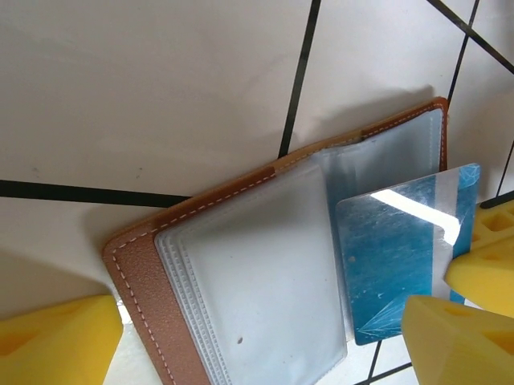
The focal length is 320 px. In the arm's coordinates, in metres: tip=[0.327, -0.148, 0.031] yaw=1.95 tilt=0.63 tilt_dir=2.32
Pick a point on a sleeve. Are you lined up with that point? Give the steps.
Sleeve: pixel (257, 264)
Going straight down, the gripper lands at: (235, 288)
Gap right in the picture ≈ 0.009 m
Gap up in the picture ≈ 0.006 m
Picture right, in the arm's axes = (cos(yaw), sin(yaw)) = (cos(1.95), sin(1.95)) = (-0.370, 0.929)
Picture up, in the arm's axes = (-sin(yaw), cos(yaw)) = (-0.929, -0.370)
Move = gap right × picture right + gap up × picture up = 0.009 × (-0.370, 0.929) + 0.006 × (-0.929, -0.370) = (-0.009, 0.006) m
Target = tip + move = (0.327, -0.148) + (-0.009, 0.006) = (0.318, -0.142) m
Length of the move = √((-0.009)² + 0.006²) = 0.011 m
Lined up (within 0.02 m)? 0.011 < 0.02, so yes
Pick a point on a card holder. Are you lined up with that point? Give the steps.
Card holder: pixel (140, 281)
Going straight down, the gripper lands at: (235, 288)
Gap right in the picture ≈ -0.029 m
Gap up in the picture ≈ 0.009 m
Picture right, in the arm's axes = (cos(yaw), sin(yaw)) = (cos(1.95), sin(1.95)) = (-0.370, 0.929)
Picture up, in the arm's axes = (-sin(yaw), cos(yaw)) = (-0.929, -0.370)
Move = gap right × picture right + gap up × picture up = -0.029 × (-0.370, 0.929) + 0.009 × (-0.929, -0.370) = (0.002, -0.030) m
Target = tip + move = (0.327, -0.148) + (0.002, -0.030) = (0.329, -0.178) m
Length of the move = √(0.002² + (-0.030)²) = 0.030 m
Lined up (within 0.02 m)? 0.030 ≥ 0.02, so no
